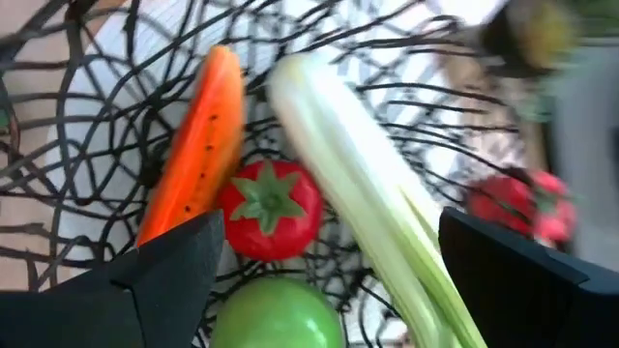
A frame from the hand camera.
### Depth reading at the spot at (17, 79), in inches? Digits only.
7.9

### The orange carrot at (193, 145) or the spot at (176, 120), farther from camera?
spot at (176, 120)

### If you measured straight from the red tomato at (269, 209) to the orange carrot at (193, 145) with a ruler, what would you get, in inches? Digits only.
2.2

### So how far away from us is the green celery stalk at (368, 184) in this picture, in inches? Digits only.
7.2

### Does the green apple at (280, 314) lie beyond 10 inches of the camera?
No

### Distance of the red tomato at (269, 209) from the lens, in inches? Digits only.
7.3

